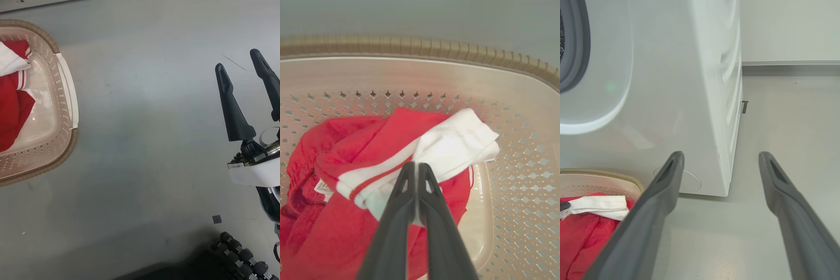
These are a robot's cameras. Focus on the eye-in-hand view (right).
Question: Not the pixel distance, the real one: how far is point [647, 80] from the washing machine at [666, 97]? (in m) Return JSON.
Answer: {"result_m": 0.031}

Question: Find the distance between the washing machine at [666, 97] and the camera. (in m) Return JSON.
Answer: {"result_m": 0.249}

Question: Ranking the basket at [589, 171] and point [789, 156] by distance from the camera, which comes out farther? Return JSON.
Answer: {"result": "point [789, 156]"}

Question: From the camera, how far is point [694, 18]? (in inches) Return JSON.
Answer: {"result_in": 7.0}

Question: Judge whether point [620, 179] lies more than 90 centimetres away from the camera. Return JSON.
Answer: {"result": false}

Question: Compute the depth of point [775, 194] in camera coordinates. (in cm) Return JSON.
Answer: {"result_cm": 7.9}

